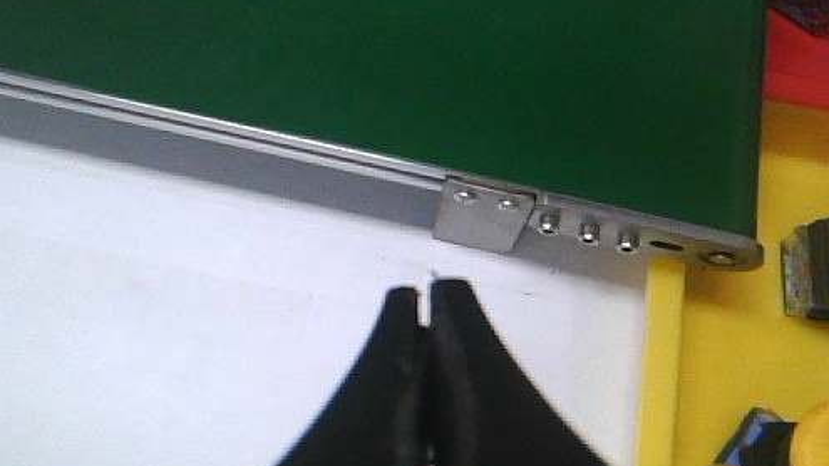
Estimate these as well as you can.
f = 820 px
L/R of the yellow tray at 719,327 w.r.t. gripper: Right.
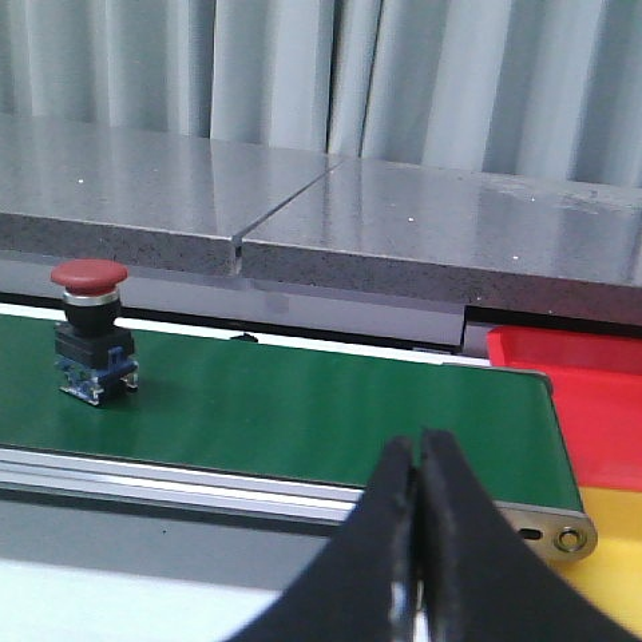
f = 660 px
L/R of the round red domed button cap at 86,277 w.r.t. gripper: Left.
